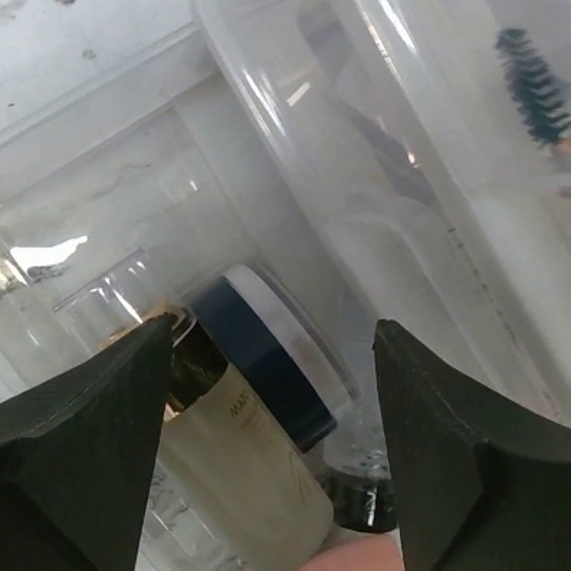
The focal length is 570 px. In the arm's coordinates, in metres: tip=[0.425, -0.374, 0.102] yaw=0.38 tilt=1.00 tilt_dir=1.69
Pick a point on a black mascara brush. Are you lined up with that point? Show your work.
Black mascara brush: pixel (534, 88)
Spot straight below the gripper: (252, 328)
Gap right in the picture: about 0.025 m
Gap up in the picture: about 0.045 m
Picture right, in the arm's axes = (cos(yaw), sin(yaw)) = (cos(0.38), sin(0.38)) = (0.929, 0.371)
Picture up, in the arm's axes = (-sin(yaw), cos(yaw)) = (-0.371, 0.929)
Move = gap right * picture right + gap up * picture up = 0.025 * (0.929, 0.371) + 0.045 * (-0.371, 0.929) = (0.007, 0.051) m
Goal = tip + move = (0.425, -0.374) + (0.007, 0.051) = (0.432, -0.323) m
Length of the move = sqrt(0.007^2 + 0.051^2) = 0.051 m
Lined up (within 0.02 m)? 0.051 >= 0.02, so no
